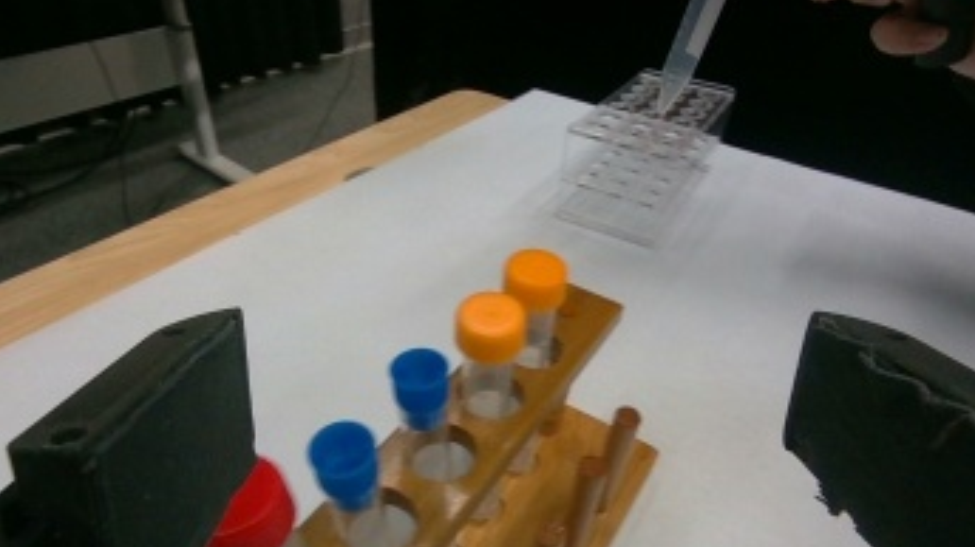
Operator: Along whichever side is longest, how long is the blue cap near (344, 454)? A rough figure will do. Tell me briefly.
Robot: The span of the blue cap near (344, 454) along its longest direction is 2 cm.
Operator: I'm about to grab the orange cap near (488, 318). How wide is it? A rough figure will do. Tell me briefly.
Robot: For the orange cap near (488, 318), the width is 2 cm.
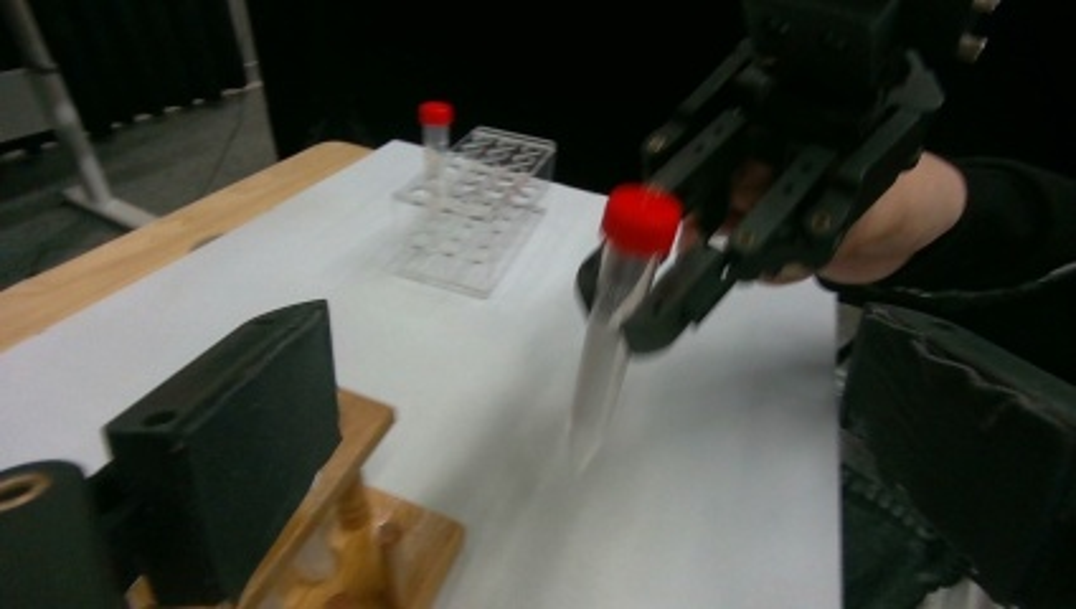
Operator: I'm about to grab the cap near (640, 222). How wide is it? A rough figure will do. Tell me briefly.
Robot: For the cap near (640, 222), the width is 2 cm.
